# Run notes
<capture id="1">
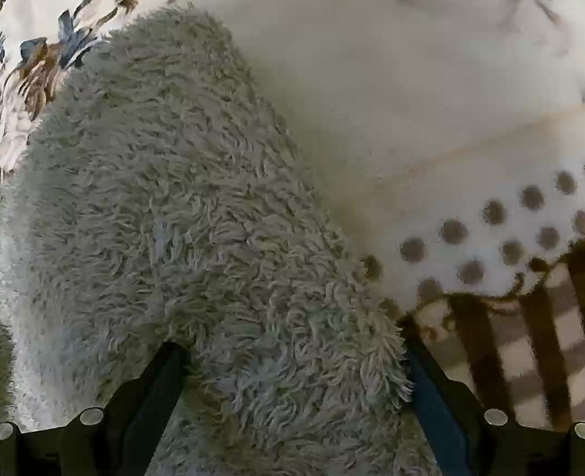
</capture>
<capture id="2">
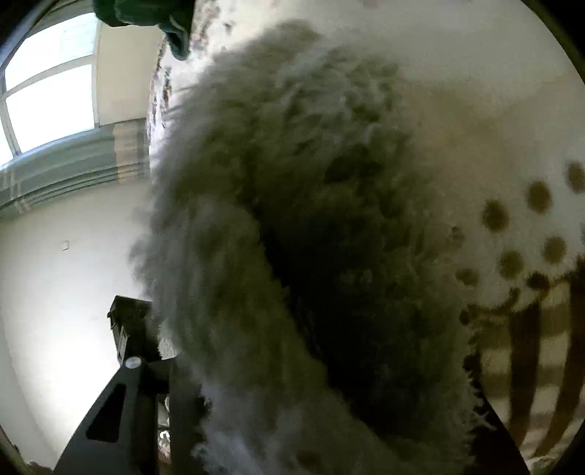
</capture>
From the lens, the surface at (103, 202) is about 175.6 cm away.
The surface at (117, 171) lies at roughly 163.5 cm from the camera.
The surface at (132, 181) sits 201.0 cm from the camera.
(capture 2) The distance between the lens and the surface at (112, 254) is 170.8 cm.
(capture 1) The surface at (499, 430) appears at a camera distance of 6.2 cm.
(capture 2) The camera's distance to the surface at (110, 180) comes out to 165.5 cm.
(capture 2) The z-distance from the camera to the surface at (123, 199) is 191.8 cm.
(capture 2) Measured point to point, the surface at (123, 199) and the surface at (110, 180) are 31.2 cm apart.
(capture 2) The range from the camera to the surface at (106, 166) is 149.0 cm.
